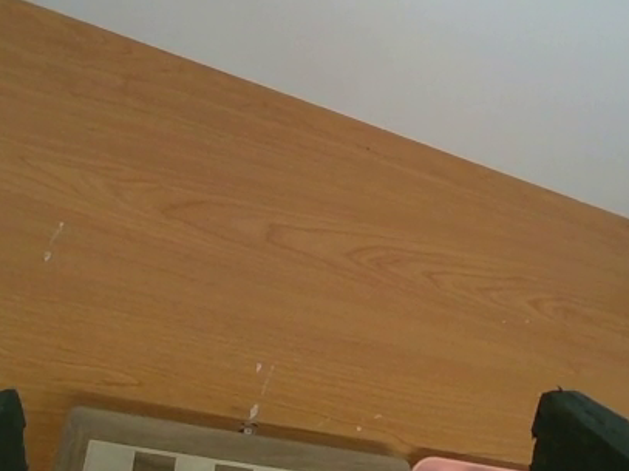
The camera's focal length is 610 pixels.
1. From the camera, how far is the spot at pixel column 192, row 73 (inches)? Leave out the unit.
26.4
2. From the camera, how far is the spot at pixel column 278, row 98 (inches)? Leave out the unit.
28.1
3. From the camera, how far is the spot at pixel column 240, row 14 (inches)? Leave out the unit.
24.6
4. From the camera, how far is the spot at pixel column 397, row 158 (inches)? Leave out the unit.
29.6
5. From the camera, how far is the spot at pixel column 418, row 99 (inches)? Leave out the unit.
28.4
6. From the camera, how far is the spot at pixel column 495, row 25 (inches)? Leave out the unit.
24.6
